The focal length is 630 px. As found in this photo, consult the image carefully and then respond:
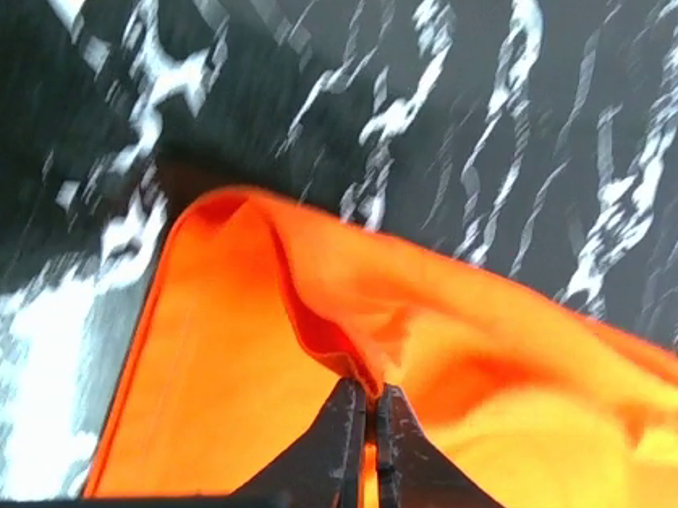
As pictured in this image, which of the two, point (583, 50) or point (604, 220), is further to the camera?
point (604, 220)

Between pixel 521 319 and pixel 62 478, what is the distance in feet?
0.64

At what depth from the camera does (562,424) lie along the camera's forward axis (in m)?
0.32

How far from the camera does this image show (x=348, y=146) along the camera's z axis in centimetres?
23.1

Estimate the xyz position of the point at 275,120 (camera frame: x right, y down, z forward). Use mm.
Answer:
(-20, -43, 213)

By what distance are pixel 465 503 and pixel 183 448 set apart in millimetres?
162

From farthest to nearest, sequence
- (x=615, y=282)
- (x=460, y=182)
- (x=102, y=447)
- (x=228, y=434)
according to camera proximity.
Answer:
(x=615, y=282)
(x=460, y=182)
(x=228, y=434)
(x=102, y=447)

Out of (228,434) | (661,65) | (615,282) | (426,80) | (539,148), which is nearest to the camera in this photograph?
(228,434)

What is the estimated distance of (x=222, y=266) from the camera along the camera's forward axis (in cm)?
20.9

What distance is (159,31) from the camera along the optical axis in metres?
0.19

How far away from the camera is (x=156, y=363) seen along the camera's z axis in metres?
0.20

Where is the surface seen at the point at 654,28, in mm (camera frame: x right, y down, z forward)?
(161, -115, 322)

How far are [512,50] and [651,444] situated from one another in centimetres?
25.6

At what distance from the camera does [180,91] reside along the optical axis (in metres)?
0.19

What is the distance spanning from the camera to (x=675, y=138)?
35.9 cm

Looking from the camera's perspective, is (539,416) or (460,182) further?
(539,416)

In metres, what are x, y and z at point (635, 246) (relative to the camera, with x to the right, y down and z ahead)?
(0.174, -0.005, 0.362)

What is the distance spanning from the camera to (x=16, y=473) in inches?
7.46

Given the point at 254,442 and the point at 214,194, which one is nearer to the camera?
the point at 214,194

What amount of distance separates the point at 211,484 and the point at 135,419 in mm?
41

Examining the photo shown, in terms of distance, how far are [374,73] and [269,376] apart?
0.12m

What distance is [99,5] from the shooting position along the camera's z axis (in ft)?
0.58

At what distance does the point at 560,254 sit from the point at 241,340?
0.597 ft
